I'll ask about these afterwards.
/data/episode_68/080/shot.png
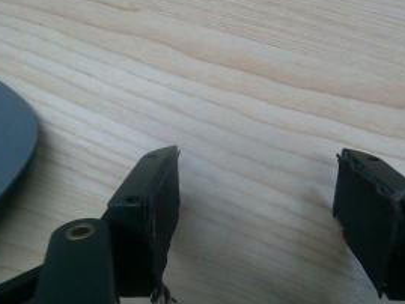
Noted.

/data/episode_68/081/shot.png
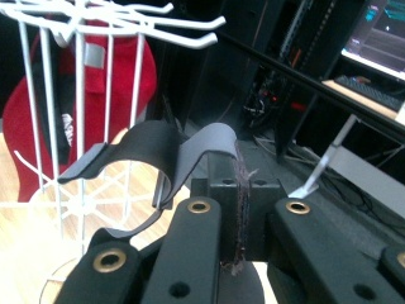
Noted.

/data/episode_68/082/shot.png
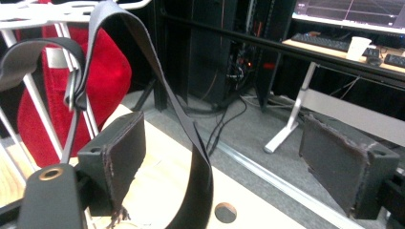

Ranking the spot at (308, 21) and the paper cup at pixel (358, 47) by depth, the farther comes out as the spot at (308, 21).
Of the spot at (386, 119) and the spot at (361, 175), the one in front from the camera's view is the spot at (361, 175).
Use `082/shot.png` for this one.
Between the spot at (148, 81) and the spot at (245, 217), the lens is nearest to the spot at (245, 217).
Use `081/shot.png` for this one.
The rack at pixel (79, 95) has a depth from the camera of 9 in.
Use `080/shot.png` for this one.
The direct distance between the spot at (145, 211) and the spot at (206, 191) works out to 2 in.
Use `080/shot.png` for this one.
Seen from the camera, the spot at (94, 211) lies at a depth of 4 in.
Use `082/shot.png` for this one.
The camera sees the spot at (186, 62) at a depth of 63 in.
